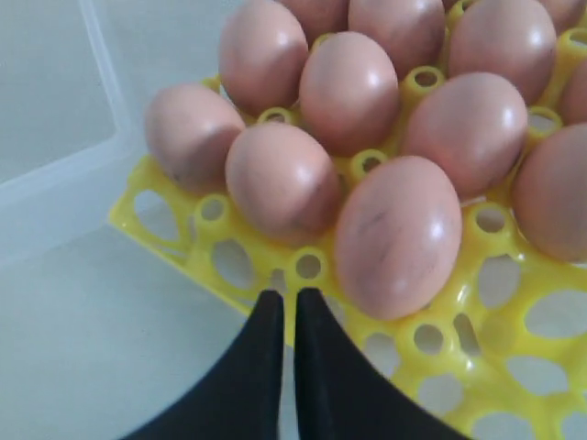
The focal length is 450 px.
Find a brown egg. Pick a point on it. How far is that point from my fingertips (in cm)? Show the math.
Where the fingertips would meet: pixel (290, 320), depth ≈ 12.0 cm
Brown egg: pixel (349, 92), depth ≈ 17.6 cm
Ahead = object depth − fingertip depth = 17.6 − 12.0 = 5.6 cm
Right of the fingertips ≈ 2.3 cm
Down from the fingertips ≈ -7.4 cm
Straight-line distance = √(ahead² + right² + down²) = √(5.6² + 2.3² + (-7.4)²) = 9.6 cm
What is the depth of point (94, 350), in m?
0.214
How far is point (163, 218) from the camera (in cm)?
24.0
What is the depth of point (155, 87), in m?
0.286
